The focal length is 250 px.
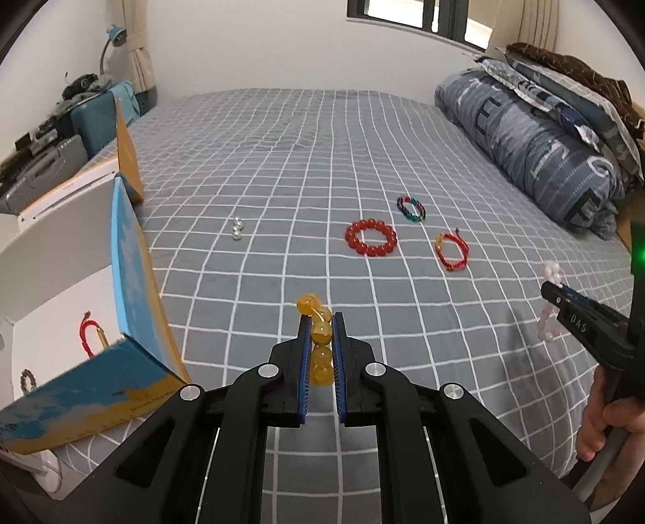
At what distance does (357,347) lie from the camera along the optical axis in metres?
0.090

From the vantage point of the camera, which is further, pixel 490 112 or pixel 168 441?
pixel 490 112

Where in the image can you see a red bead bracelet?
(370, 238)

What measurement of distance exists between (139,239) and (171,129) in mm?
731

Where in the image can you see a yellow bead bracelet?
[320,336]

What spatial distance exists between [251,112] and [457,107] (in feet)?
2.698

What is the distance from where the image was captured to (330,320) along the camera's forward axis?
12.0 centimetres

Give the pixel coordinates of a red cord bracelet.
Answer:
(452, 251)

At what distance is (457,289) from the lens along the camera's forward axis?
284 millimetres

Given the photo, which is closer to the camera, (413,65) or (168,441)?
(168,441)

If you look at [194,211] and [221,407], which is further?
[194,211]

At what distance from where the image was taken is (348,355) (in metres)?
0.085

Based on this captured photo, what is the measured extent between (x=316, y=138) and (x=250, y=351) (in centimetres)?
60.3

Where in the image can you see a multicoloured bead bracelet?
(411,208)

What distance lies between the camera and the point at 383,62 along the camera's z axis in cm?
84.1

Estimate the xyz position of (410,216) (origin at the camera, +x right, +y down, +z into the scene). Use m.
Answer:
(0.142, -0.073, 0.384)

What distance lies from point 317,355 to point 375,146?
659 mm

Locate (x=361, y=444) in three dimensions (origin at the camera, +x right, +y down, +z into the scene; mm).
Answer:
(31, 146, 161)

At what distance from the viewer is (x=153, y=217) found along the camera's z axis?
34.8 centimetres

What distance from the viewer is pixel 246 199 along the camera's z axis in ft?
1.308

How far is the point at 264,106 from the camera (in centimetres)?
82.0
